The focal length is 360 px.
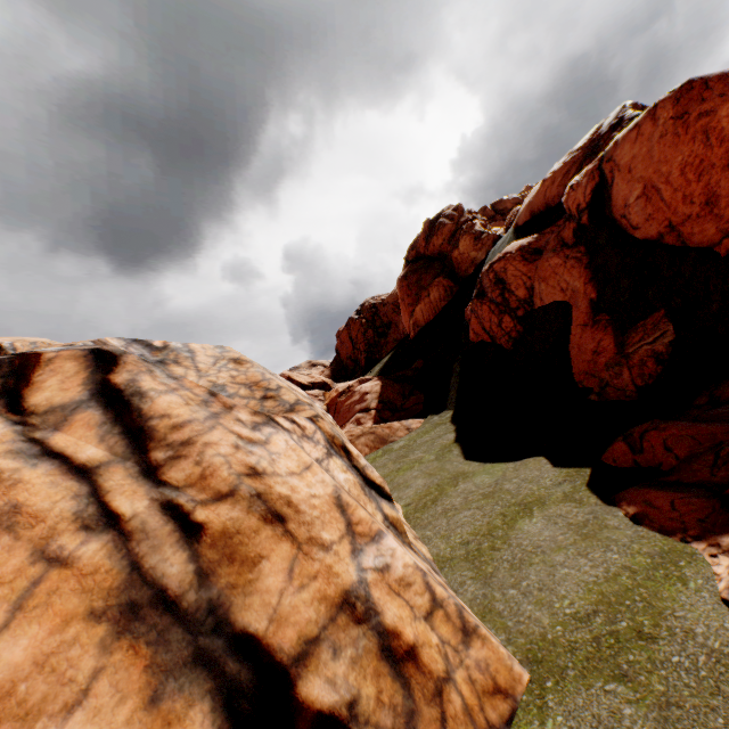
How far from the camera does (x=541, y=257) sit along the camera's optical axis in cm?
1595

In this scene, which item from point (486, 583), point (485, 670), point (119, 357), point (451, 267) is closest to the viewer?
point (485, 670)

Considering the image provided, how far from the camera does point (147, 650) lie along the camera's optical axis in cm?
330

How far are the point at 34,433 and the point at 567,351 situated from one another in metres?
15.0

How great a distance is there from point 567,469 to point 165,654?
381 inches

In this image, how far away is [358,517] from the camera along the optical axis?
5742mm

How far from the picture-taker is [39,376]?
4816 mm

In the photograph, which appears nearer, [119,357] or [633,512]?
[119,357]

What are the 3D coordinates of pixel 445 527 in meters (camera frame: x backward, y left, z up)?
(-9.23, -2.06, -4.14)

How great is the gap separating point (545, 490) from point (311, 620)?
7.28 meters

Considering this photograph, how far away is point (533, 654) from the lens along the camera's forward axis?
5242 mm

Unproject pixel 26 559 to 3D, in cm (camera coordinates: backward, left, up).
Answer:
(-331, 307, -177)

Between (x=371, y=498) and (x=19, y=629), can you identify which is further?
(x=371, y=498)

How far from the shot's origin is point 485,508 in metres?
9.43

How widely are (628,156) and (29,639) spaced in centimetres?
1708

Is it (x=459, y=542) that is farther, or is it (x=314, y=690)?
(x=459, y=542)

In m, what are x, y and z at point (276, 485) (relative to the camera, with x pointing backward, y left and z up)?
(-5.28, 1.28, -1.76)

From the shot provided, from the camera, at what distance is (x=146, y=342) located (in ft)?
28.2

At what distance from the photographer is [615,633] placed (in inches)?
200

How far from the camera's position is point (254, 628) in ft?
12.6

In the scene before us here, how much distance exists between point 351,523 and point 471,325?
17040mm

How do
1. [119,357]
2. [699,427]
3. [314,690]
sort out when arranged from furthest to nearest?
1. [699,427]
2. [119,357]
3. [314,690]

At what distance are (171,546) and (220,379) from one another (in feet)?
16.0
